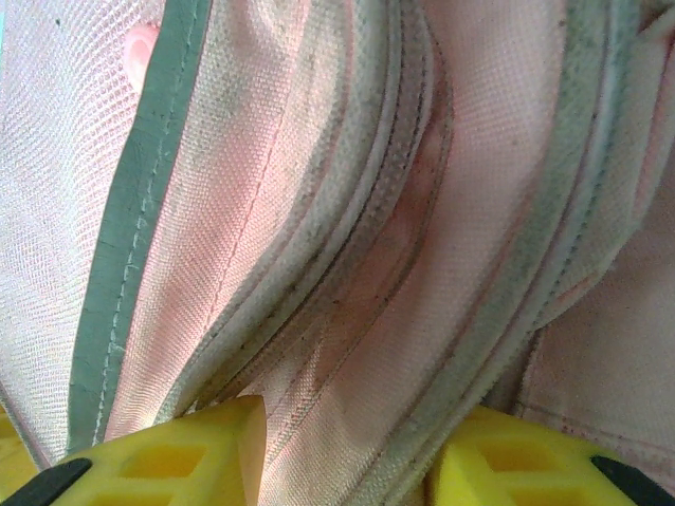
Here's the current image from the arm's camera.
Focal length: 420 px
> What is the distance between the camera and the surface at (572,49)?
2.4 in.
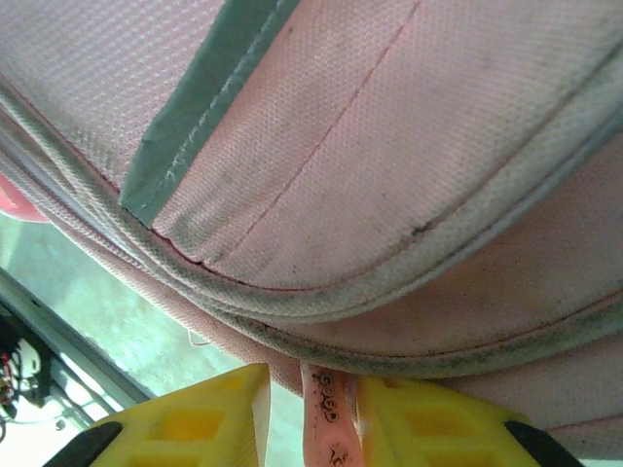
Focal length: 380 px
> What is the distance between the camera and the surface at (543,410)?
2.7 in.
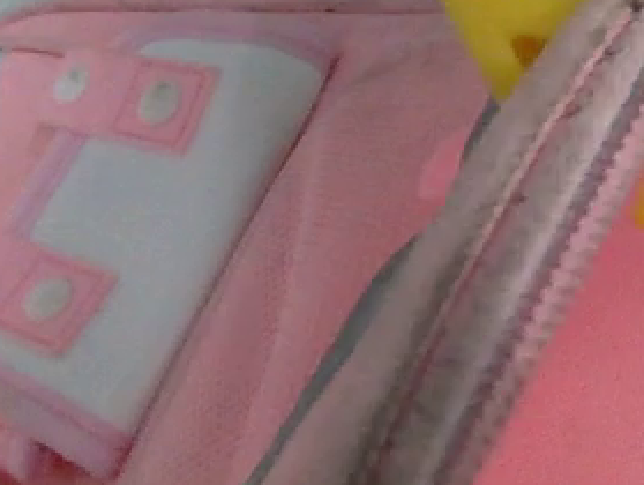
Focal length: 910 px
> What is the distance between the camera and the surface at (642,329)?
6.3 in.
